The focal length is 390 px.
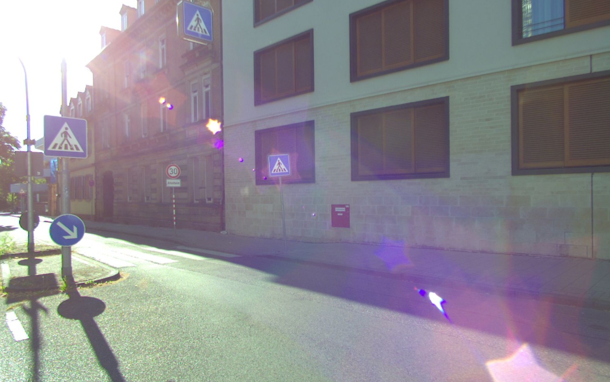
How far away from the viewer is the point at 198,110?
1815 cm

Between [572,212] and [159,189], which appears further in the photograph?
[159,189]

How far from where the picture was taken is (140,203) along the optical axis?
23.0 m

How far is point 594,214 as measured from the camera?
8.55 m

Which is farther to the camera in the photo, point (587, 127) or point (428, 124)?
point (428, 124)

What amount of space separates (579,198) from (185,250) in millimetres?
10190

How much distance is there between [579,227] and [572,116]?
2381 millimetres

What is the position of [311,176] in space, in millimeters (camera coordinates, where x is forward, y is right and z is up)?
(13742, 198, 484)

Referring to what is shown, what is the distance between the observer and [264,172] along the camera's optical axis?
50.0 ft

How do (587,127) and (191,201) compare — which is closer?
(587,127)

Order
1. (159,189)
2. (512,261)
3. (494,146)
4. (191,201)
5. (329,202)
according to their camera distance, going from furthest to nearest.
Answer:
1. (159,189)
2. (191,201)
3. (329,202)
4. (494,146)
5. (512,261)

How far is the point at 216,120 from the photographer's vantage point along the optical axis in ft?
56.2

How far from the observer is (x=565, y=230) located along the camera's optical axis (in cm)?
888

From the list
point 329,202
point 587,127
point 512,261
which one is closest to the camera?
point 512,261

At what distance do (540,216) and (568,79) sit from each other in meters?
3.03

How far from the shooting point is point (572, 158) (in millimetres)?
8957

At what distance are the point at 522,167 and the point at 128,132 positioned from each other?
919 inches

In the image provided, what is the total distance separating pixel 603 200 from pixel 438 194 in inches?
135

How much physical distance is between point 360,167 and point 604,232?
6.10m

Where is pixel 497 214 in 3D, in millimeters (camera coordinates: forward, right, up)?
(9685, 4645, -553)

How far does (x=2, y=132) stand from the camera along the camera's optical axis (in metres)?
34.9

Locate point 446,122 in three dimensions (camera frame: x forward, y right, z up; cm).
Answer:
(1067, 377, 177)

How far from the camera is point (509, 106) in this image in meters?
9.56
